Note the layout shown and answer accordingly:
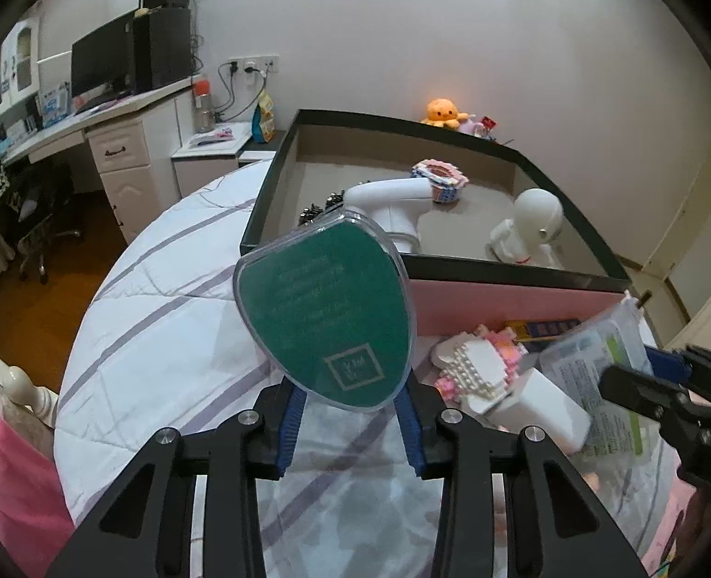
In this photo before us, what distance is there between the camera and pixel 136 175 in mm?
776

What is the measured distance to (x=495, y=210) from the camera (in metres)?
0.279

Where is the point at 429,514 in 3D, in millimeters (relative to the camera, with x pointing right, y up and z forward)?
(35, -102, 96)

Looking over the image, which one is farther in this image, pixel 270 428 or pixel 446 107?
pixel 446 107

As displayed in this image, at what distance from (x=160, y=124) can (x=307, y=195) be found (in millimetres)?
1012

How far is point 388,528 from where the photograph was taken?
0.090m

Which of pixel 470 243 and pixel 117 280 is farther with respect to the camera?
pixel 470 243

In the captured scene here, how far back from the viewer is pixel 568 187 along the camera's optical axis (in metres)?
1.374

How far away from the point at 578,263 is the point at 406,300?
24.5cm

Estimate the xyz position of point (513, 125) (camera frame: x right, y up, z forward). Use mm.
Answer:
(839, 856, 1141)

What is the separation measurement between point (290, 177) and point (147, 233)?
0.140 meters

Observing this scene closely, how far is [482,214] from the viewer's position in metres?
0.265

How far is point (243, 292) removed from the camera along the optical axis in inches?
2.88

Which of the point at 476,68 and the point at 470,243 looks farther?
the point at 476,68

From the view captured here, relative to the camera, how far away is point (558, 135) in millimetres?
1134

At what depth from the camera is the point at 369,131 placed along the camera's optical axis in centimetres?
28.3

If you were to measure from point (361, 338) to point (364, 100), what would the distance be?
1359 millimetres

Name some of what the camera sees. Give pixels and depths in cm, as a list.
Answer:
- pink tray (514,305): 14.8 cm
